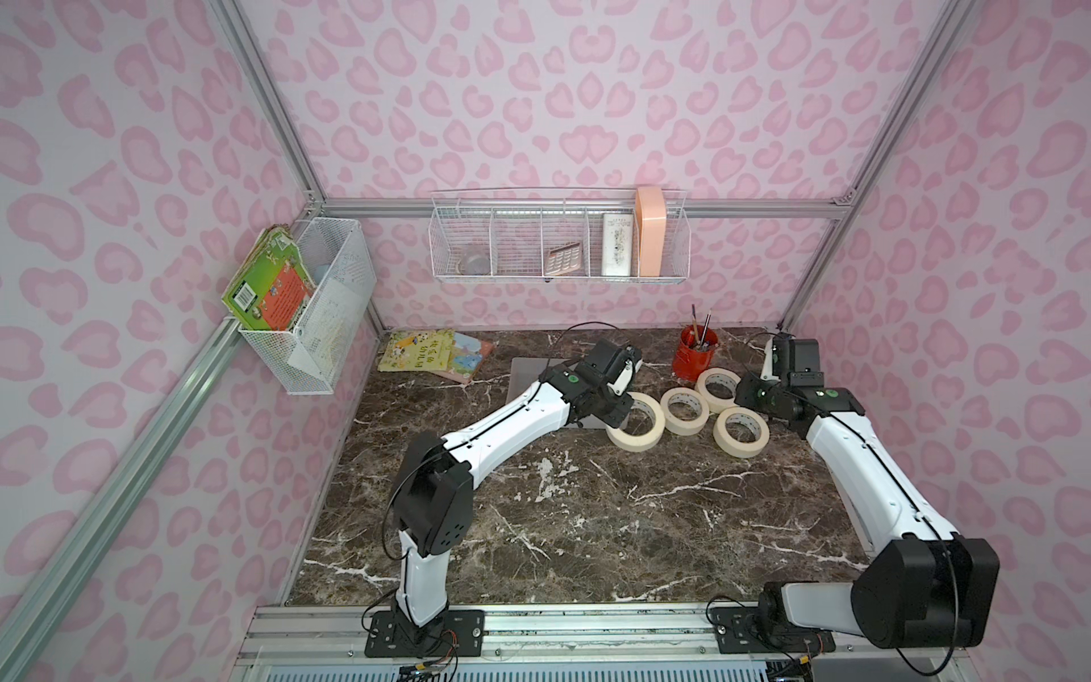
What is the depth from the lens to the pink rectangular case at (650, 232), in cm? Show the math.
True size ≈ 18.1 cm
Edge pixels: (650, 187), (650, 276)
Size in the image = 276 - 187 = 89 px
Focal length ≈ 430 px
Distance from the camera = focal length · true size / size in the image = 430 · 18.1 / 89 = 87.4 cm
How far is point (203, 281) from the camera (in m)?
0.68
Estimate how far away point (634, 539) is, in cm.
85.6
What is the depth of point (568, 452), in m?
0.98
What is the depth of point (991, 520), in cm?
68.6
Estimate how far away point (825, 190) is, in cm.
97.0
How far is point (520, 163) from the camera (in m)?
0.92
